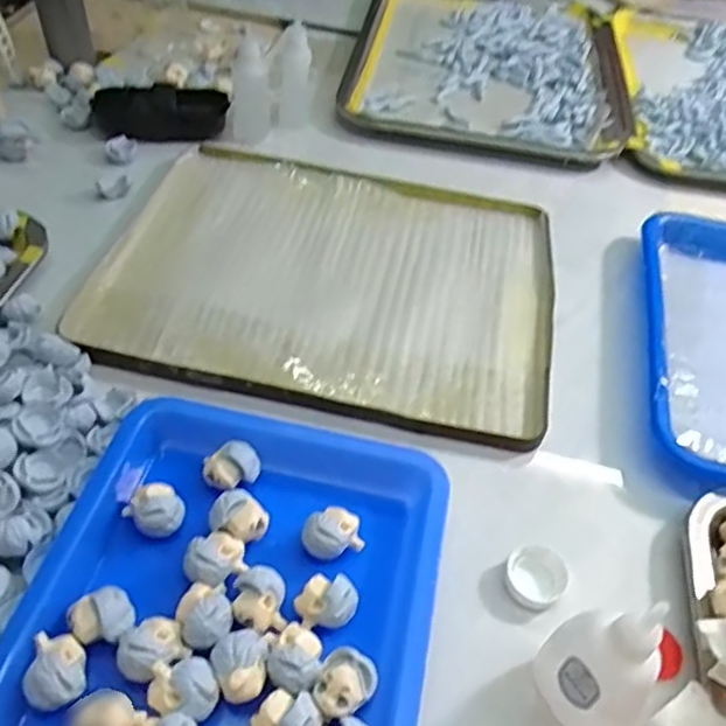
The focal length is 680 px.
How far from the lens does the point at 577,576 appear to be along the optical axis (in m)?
0.34

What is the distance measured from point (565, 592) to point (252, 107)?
0.47 meters

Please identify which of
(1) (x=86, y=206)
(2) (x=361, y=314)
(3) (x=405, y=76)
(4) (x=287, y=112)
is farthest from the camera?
(3) (x=405, y=76)

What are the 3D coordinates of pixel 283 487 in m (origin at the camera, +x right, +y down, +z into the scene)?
(-0.043, 0.066, 0.365)

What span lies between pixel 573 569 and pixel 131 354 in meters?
0.28

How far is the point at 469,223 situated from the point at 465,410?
0.19 m

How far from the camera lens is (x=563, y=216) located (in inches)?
21.95

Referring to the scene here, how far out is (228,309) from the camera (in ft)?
1.46

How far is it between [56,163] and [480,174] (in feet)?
1.17

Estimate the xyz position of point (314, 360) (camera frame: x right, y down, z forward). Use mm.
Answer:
(-30, -2, 428)

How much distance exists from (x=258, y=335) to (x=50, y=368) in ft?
0.40

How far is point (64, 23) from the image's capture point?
61.4cm

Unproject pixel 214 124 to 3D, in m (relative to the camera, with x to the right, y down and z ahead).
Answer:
(-0.129, -0.206, 0.592)

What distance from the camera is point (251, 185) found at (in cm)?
55.0

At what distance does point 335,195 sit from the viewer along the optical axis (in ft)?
1.80

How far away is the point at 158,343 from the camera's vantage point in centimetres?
42.0

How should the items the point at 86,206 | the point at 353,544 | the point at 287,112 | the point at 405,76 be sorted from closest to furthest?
1. the point at 353,544
2. the point at 86,206
3. the point at 287,112
4. the point at 405,76

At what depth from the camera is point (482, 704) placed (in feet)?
1.01

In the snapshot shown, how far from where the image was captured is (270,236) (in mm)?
508

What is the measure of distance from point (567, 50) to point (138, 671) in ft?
2.37

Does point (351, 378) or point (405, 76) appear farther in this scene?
point (405, 76)

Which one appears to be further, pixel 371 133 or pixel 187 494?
pixel 371 133
